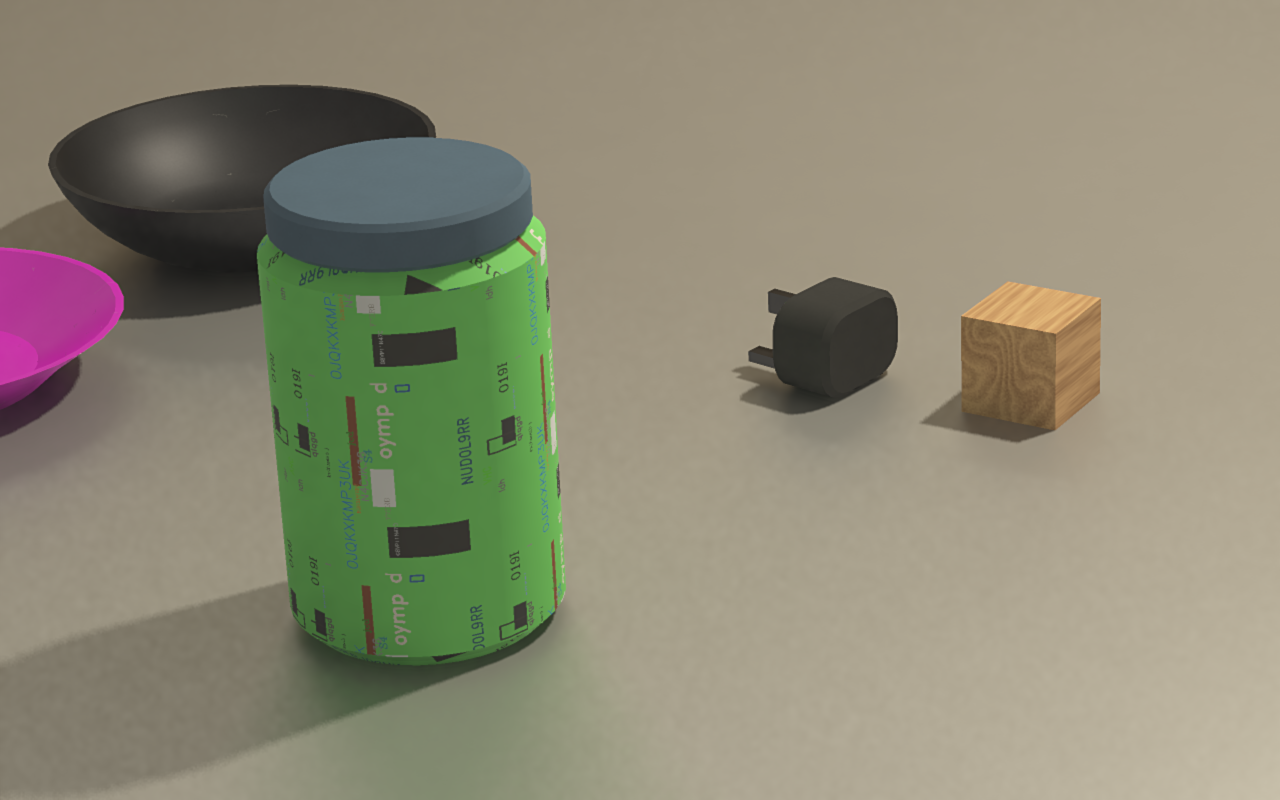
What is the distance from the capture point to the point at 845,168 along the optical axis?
4.615 ft

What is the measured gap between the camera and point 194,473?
1150mm

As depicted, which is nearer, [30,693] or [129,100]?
[30,693]

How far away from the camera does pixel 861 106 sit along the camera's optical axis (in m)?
1.480

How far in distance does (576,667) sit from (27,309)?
358 mm

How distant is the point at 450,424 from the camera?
977 millimetres

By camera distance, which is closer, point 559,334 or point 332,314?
point 332,314

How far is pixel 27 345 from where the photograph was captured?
1.253m

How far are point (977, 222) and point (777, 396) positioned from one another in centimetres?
18.8

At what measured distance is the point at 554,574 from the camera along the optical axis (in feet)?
3.366

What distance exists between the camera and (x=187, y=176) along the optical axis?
54.85 inches

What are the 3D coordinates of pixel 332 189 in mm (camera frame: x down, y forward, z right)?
(-62, 985, -91)

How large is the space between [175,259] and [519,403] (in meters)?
0.350

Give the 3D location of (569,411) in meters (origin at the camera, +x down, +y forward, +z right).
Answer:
(0.004, 1.185, -0.025)

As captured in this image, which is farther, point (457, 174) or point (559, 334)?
point (559, 334)

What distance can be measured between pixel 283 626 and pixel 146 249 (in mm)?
302

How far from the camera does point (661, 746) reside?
37.85 inches

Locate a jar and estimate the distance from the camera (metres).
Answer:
(412,399), 0.972 metres

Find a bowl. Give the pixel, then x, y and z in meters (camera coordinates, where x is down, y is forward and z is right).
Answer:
[211,164], at (-0.099, 1.400, -0.180)
